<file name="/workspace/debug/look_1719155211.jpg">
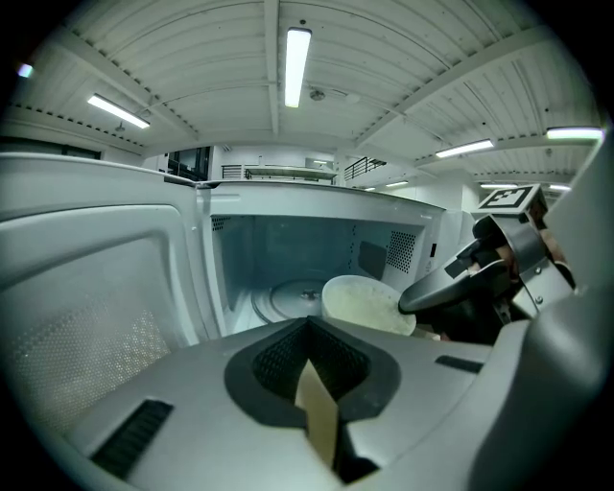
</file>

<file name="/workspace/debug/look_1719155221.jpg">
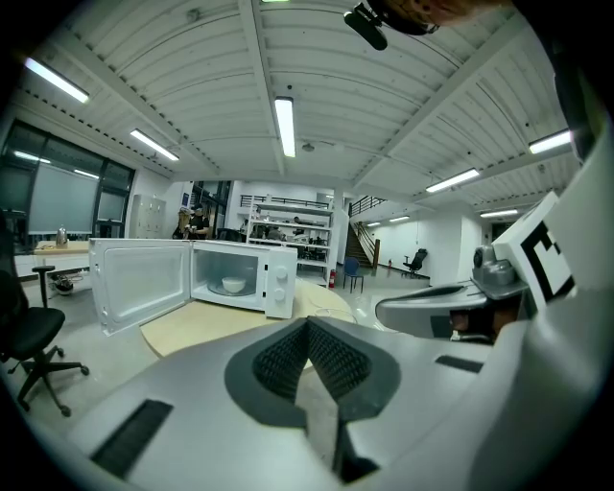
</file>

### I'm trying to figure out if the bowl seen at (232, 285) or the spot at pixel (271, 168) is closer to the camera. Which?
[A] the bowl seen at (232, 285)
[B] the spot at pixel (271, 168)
[A] the bowl seen at (232, 285)

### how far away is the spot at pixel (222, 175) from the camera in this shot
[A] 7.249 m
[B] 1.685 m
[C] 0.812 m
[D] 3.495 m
[D] 3.495 m

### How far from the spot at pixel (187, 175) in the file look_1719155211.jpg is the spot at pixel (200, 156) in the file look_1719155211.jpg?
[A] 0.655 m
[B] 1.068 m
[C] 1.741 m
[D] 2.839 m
[B] 1.068 m

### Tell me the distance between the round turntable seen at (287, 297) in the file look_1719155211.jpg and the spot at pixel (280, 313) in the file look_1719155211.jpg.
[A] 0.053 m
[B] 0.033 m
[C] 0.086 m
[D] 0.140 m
[A] 0.053 m

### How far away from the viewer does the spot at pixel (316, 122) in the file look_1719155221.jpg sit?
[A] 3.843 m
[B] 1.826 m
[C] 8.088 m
[B] 1.826 m

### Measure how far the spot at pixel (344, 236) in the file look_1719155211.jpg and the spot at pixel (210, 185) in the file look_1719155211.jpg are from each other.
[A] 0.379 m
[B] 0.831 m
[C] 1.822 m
[A] 0.379 m

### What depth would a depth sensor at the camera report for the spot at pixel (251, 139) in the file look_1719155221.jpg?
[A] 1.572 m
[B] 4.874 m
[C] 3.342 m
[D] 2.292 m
[D] 2.292 m

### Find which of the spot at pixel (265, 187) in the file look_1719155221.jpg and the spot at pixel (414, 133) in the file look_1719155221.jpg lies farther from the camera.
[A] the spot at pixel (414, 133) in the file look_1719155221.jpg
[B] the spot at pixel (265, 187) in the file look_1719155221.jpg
[B] the spot at pixel (265, 187) in the file look_1719155221.jpg

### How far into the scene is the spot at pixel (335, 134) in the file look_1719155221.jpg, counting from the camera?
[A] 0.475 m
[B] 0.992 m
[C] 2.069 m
[C] 2.069 m

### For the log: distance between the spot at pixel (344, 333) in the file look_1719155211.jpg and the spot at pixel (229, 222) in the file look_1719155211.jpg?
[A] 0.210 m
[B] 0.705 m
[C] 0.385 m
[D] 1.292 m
[A] 0.210 m

